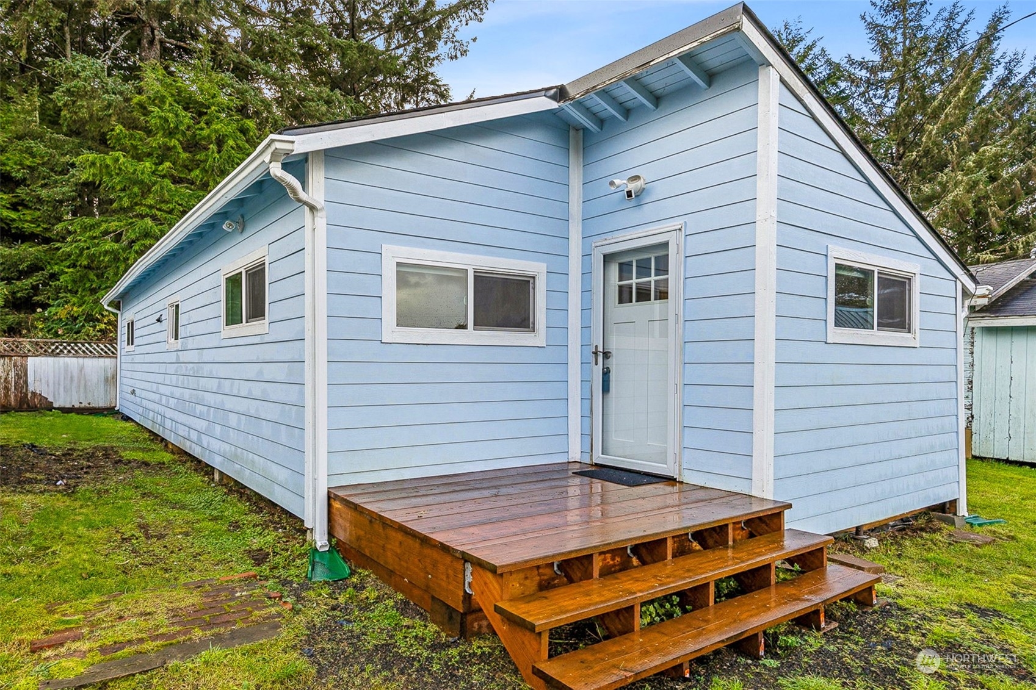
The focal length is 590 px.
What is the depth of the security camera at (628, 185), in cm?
454.3
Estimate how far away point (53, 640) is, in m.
2.678
